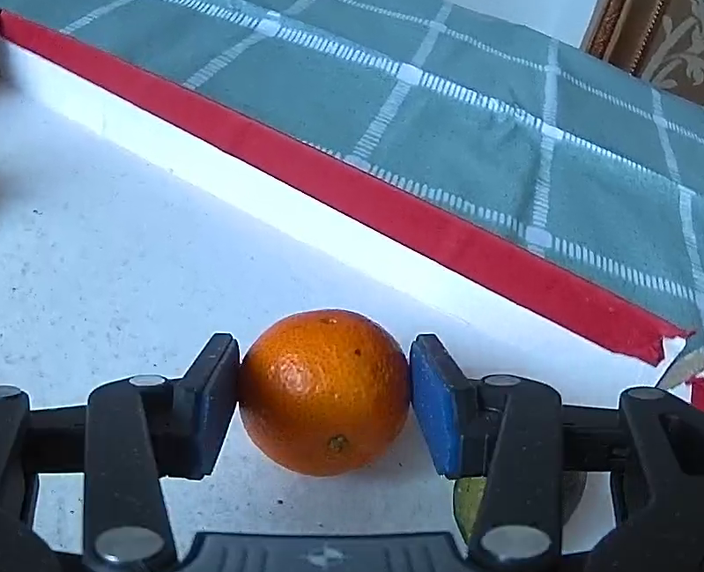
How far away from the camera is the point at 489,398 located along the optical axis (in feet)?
0.33

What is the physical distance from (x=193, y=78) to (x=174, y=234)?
0.12 m

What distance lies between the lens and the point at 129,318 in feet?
0.64

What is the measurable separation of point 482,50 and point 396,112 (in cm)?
14.0

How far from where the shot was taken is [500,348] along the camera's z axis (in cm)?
22.5

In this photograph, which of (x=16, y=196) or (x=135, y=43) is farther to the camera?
(x=135, y=43)

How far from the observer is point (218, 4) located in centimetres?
38.1

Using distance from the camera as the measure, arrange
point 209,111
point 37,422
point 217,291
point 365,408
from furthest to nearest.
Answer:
point 209,111 → point 217,291 → point 365,408 → point 37,422

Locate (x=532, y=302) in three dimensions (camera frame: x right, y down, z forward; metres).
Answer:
(0.061, 0.007, 0.219)

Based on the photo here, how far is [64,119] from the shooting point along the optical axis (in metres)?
0.25

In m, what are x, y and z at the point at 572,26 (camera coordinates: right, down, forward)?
(0.265, -0.299, 0.708)

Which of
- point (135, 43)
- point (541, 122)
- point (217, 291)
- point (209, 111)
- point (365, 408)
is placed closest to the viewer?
point (365, 408)

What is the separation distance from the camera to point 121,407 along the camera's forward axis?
87mm

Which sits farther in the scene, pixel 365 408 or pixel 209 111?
pixel 209 111

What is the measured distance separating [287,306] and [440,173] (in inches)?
4.99

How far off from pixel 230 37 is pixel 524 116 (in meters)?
0.18

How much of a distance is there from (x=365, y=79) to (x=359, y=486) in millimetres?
248

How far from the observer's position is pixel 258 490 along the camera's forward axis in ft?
0.55

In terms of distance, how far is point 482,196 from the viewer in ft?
0.99

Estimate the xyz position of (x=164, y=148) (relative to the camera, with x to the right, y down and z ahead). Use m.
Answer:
(-0.072, -0.052, 0.244)

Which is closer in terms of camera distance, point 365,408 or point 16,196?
point 365,408

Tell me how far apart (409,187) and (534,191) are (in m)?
0.07

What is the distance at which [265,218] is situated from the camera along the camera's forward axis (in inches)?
9.44
